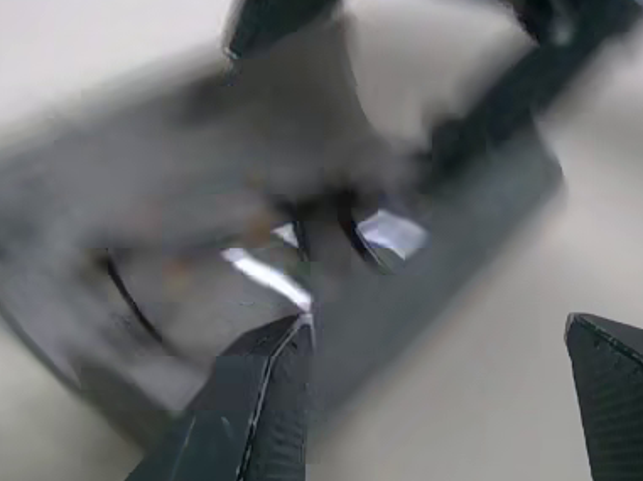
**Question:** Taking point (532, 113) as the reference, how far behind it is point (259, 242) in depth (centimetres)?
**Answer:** Point (259, 242) is farther by 4.8 centimeters.

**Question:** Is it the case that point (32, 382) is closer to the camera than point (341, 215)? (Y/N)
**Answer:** Y

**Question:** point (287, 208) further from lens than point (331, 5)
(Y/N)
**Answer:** Y

